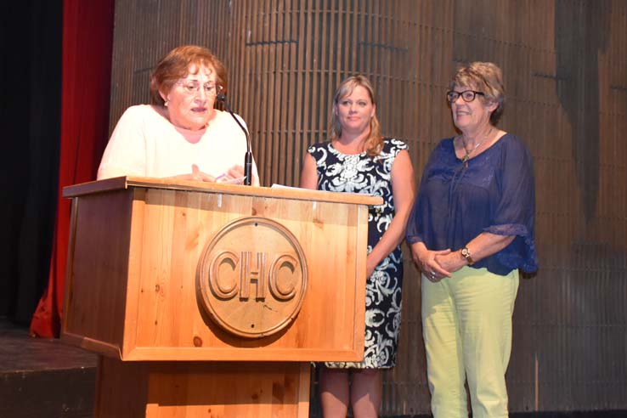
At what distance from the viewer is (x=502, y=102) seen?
2885 millimetres

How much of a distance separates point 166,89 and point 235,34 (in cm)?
235

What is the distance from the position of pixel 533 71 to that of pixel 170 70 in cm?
322

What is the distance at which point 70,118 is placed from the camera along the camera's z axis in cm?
560

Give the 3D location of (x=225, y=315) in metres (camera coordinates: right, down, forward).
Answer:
(-0.20, 0.25, 1.77)

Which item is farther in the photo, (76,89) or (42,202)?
(42,202)

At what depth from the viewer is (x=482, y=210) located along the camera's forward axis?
2.79 metres

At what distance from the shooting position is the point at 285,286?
1.84 metres

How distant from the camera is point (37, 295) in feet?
21.4

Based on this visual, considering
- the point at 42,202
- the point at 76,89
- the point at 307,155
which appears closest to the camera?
the point at 307,155

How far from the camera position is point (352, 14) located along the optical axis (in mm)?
4332

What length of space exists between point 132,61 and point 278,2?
4.34 feet

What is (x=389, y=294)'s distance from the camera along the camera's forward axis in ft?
9.83

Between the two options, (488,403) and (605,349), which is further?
(605,349)

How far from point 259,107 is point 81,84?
1.90 m

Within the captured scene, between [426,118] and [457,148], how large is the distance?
5.06 ft

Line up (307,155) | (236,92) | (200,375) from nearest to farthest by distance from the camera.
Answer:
(200,375) < (307,155) < (236,92)

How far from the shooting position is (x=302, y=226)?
1.90m

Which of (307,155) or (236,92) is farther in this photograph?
(236,92)

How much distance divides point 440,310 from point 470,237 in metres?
0.29

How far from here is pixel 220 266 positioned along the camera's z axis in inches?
69.8

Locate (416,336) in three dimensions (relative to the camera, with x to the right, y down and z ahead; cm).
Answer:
(59, 73, 439)

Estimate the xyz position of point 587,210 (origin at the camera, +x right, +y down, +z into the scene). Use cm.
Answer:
(177, 1, 496)
